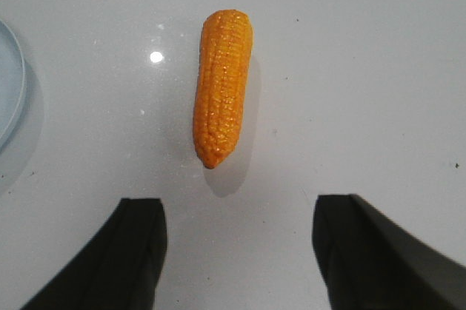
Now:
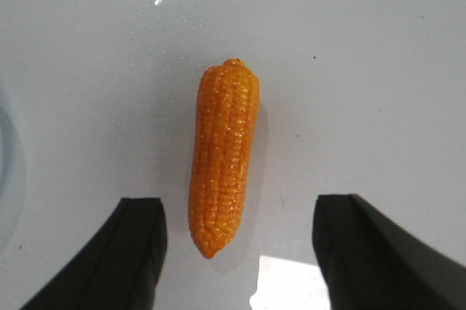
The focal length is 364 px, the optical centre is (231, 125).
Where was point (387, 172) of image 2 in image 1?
[366, 105]
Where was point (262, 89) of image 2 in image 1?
[255, 43]
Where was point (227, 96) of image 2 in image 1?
[226, 27]
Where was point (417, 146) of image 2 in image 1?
[389, 85]
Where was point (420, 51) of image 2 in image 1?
[383, 15]
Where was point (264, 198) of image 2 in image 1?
[259, 128]
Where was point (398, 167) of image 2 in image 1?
[374, 102]
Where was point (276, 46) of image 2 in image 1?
[265, 12]
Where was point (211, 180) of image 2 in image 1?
[213, 91]
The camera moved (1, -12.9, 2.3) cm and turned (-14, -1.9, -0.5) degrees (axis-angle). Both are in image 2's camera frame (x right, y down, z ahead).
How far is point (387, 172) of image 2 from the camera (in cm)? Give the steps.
Match in image 1: (366, 105)
Lens distortion: small
With the camera's turn undone = (366, 105) rotated by (14, 1.9, 0.5) degrees = (387, 13)
Disparity in y = 13 - 172 = -159 px
Pixels from centre = 13 - 125 = -112 px
Depth = (focal length * move down - pixels from centre * move ahead) / disparity = (364 * (-12.9) - (-112) * 2.3) / (-159) = (-4695.6 - (-257.6)) / (-159) = -4438 / (-159) = 27.9 cm
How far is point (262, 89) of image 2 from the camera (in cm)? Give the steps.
Match in image 1: (255, 43)
Lens distortion: small
With the camera's turn undone = (255, 43) rotated by (14, 1.9, 0.5) degrees = (271, -58)
Disparity in y = -58 - 89 = -147 px
Pixels from centre = -58 - 125 = -183 px
Depth = (focal length * move down - pixels from centre * move ahead) / disparity = (364 * (-12.9) - (-183) * 2.3) / (-147) = (-4695.6 - (-420.9)) / (-147) = -4274.7 / (-147) = 29.1 cm
